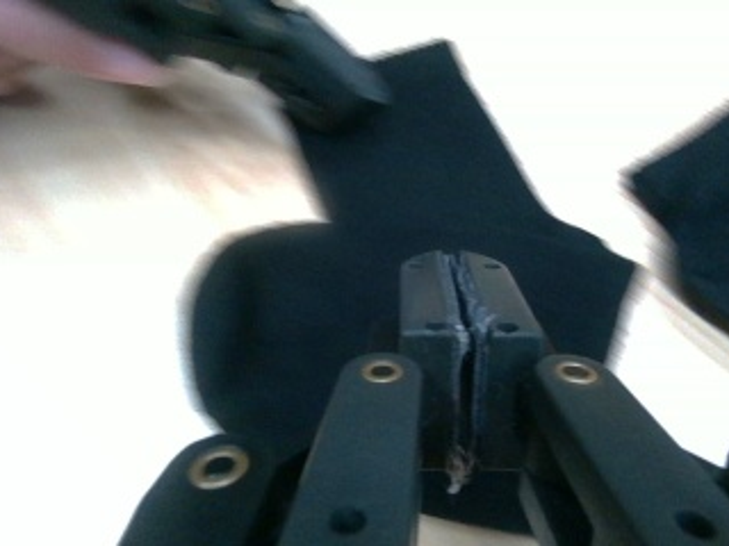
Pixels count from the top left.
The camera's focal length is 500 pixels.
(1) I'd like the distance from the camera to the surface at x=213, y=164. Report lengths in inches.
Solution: 7.1 in from the camera.
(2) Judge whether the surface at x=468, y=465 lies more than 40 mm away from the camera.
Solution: yep
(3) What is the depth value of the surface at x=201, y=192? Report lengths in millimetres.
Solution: 174 mm from the camera.
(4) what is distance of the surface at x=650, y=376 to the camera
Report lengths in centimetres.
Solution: Looks like 14.3 cm.
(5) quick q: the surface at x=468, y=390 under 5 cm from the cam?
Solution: nope
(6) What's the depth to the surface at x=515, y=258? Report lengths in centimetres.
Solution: The camera is 15.9 cm from the surface at x=515, y=258.
